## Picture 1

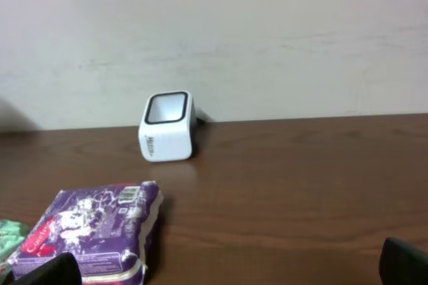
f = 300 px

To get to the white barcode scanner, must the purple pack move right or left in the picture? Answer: right
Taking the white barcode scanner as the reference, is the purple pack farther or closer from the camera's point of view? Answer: closer
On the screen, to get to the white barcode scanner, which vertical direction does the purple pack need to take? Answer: up
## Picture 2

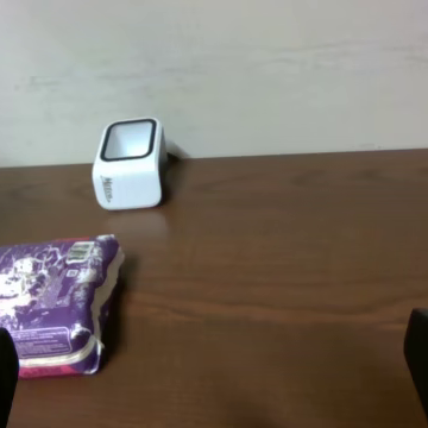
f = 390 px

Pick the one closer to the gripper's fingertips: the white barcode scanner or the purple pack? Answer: the purple pack
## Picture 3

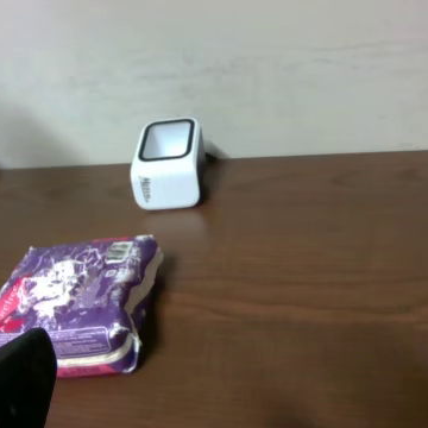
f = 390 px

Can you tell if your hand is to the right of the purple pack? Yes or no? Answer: yes
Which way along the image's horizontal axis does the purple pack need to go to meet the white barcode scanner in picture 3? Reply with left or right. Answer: right
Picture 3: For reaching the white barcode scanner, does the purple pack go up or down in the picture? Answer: up
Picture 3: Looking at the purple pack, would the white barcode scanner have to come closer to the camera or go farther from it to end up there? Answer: closer
